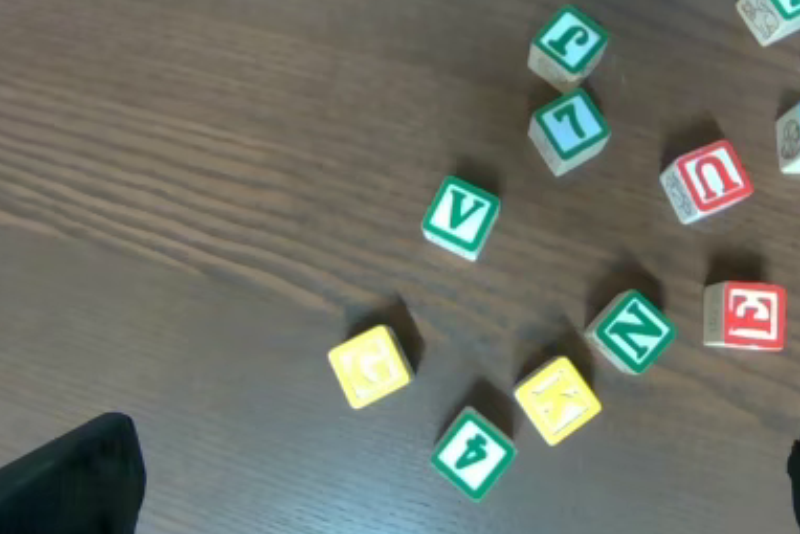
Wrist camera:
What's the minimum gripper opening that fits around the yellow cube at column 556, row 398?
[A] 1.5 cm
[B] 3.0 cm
B
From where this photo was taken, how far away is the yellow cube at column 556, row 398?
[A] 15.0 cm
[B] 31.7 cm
B
